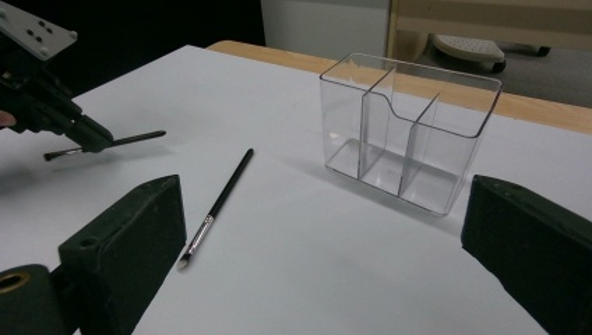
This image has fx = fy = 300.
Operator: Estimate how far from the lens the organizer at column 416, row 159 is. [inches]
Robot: 9.4
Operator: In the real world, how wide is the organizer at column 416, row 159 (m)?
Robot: 0.126
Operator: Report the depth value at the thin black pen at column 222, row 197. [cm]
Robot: 29.6
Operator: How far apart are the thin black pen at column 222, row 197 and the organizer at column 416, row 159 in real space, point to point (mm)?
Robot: 180
